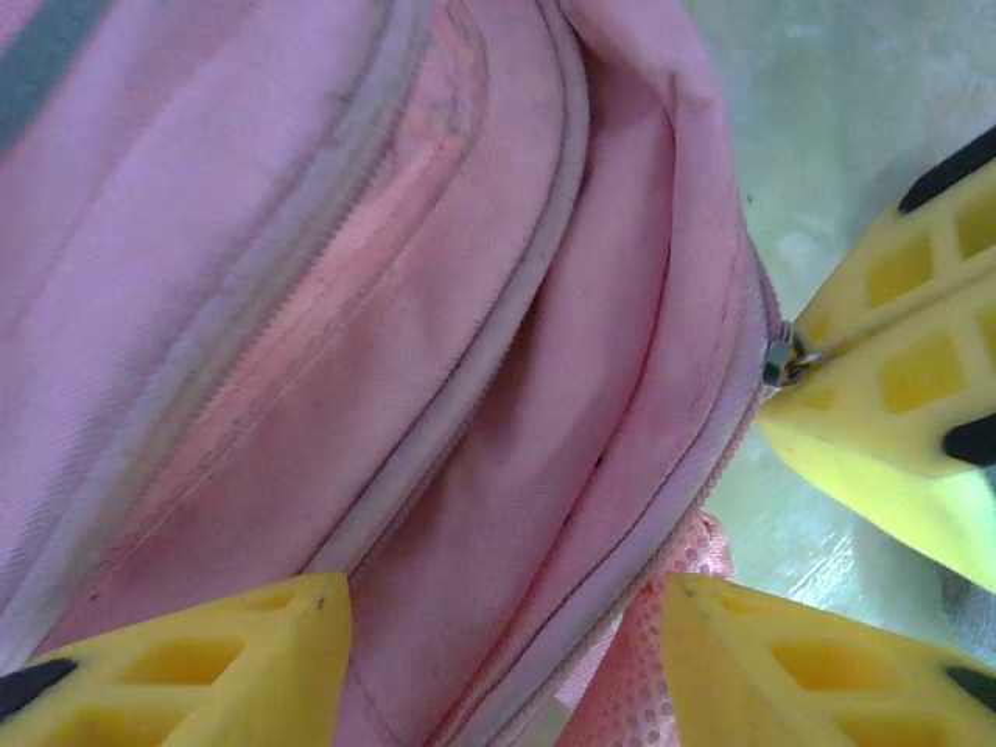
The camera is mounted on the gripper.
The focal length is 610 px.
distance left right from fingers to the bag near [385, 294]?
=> left by 2.0 centimetres
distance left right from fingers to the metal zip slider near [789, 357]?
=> right by 4.4 centimetres
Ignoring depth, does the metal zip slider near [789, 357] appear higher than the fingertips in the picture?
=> yes
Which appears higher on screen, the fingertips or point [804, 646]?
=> the fingertips
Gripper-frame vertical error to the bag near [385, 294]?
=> up by 3.4 centimetres
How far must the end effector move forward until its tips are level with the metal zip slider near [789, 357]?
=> 1.6 centimetres
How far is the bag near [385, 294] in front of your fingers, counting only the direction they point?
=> 2.6 centimetres
